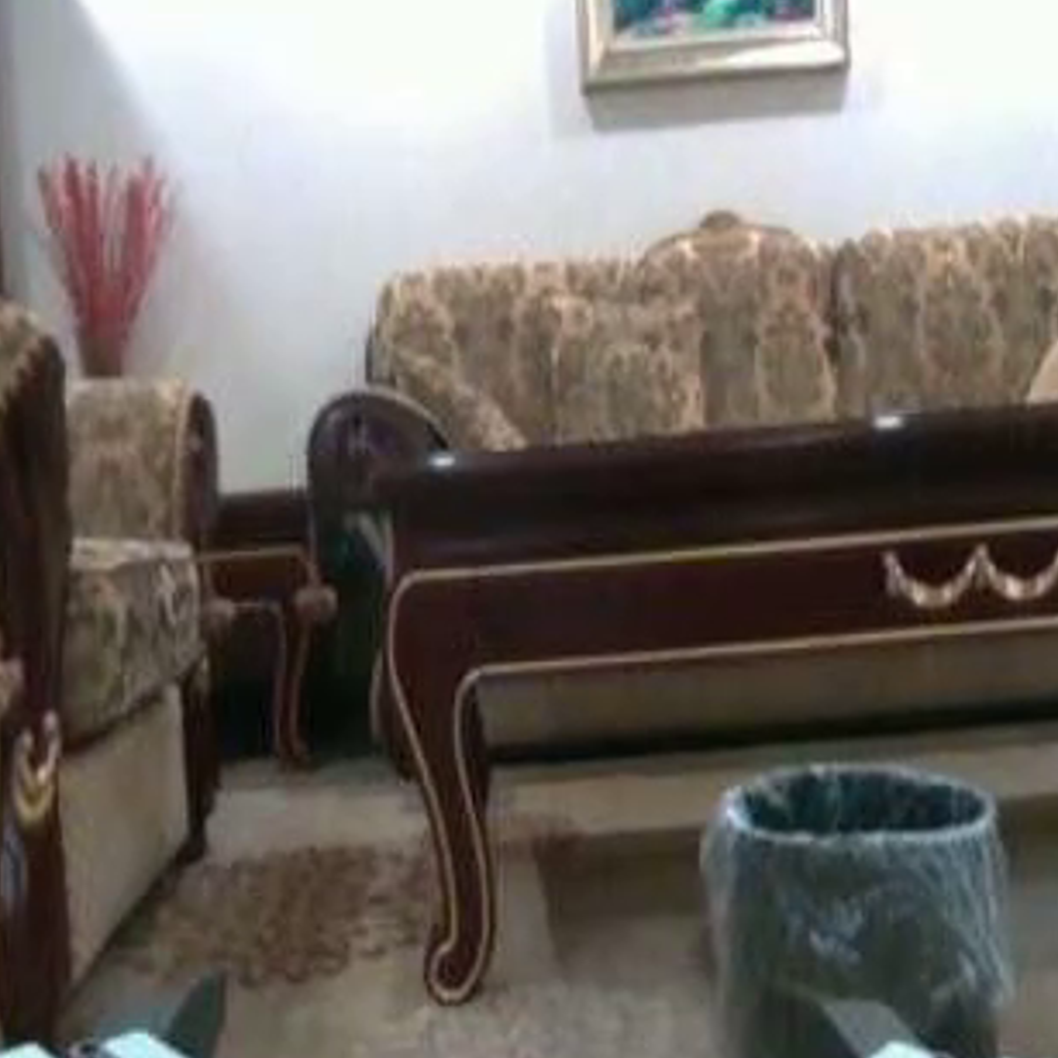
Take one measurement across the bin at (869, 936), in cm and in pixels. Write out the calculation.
Actual size: about 22.1 cm
Endpoints: (712, 953), (1007, 923)
Size in the image = sqrt((1007 - 712)^2 + (953 - 923)^2) = 297 px
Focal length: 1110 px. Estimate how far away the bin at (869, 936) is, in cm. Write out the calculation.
Depth = focal length * actual size / size in the image = 1110 * 22.1 / 297 = 82.6 cm
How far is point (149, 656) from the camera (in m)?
1.547
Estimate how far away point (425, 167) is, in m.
3.298
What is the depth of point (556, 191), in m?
3.295
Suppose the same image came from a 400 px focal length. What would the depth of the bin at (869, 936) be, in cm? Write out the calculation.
Depth = focal length * actual size / size in the image = 400 * 22.1 / 297 = 29.8 cm
